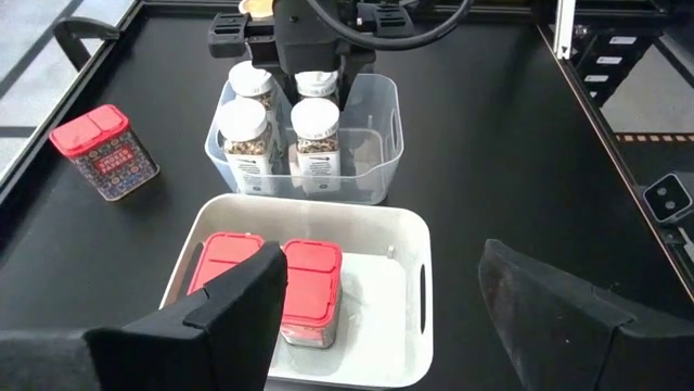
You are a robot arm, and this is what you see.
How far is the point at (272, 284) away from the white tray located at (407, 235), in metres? 0.239 metres
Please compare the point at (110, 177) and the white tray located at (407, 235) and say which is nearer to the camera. the white tray located at (407, 235)
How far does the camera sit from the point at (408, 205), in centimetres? 40.5 centimetres
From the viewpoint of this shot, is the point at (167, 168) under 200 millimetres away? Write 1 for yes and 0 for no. 0
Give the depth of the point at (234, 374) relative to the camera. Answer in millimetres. 69 millimetres
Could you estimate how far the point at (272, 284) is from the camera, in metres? 0.088 metres
